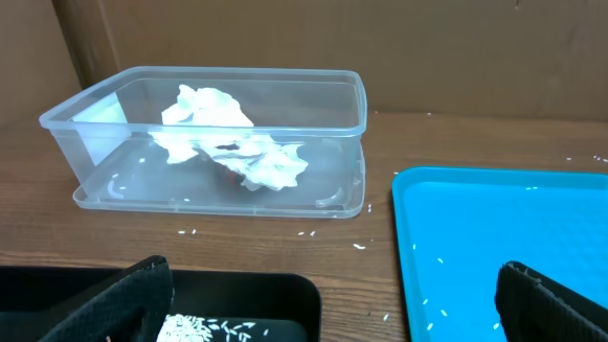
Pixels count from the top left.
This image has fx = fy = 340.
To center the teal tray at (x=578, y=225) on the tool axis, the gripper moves 10 inches to the right and 6 inches down.
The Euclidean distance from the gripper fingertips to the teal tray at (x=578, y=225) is 15 inches.
